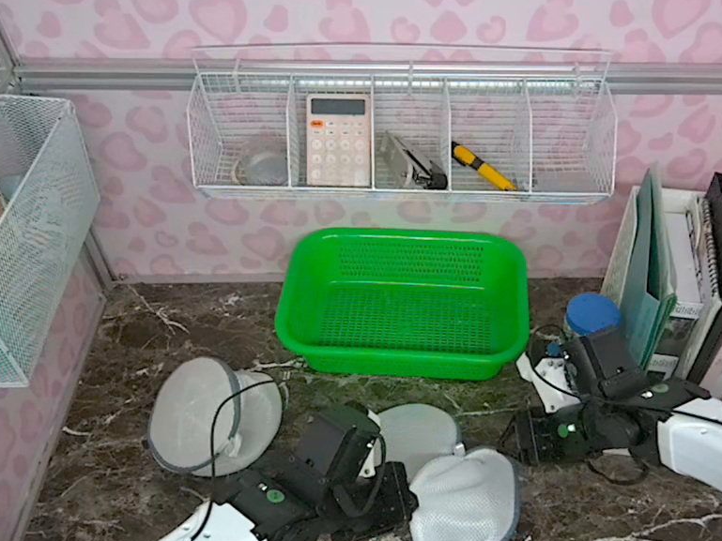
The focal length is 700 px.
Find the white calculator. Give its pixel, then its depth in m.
(337, 124), 0.960 m
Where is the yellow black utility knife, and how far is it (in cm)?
(457, 151), 100.6 cm
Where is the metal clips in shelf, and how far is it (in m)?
(430, 174), 0.933 m
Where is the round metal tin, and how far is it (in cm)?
(262, 168), 94.7 cm
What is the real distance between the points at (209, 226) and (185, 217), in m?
0.04
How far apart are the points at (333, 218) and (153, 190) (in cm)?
29.3
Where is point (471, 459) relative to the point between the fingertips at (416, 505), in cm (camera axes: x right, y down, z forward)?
7.4, -3.7, 9.5
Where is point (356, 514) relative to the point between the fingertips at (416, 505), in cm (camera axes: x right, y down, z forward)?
-6.0, -2.9, -15.2
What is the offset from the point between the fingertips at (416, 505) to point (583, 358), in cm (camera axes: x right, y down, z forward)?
17.4, -17.6, -8.8
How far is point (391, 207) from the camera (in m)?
1.17
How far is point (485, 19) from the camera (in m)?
0.93
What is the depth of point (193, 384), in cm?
96.9
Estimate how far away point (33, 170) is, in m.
0.81
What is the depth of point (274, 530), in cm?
57.1
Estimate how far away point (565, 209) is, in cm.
117.4
